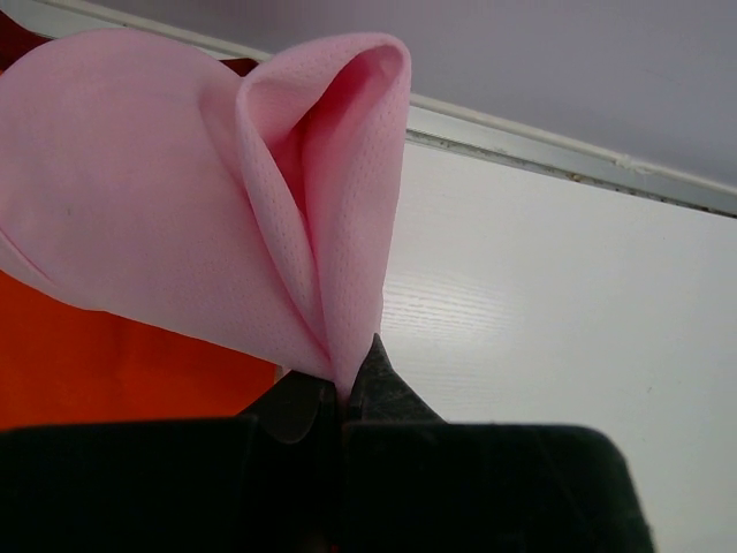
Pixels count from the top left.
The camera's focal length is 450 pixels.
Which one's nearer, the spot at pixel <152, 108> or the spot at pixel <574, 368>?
spot at pixel <152, 108>

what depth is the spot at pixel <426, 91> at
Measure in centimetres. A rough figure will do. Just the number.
35

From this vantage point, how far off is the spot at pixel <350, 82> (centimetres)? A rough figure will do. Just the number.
12

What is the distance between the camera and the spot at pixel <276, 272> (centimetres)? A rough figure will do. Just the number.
12

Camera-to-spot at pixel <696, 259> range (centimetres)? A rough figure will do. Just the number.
47

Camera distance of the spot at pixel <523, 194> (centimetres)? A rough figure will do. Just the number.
39

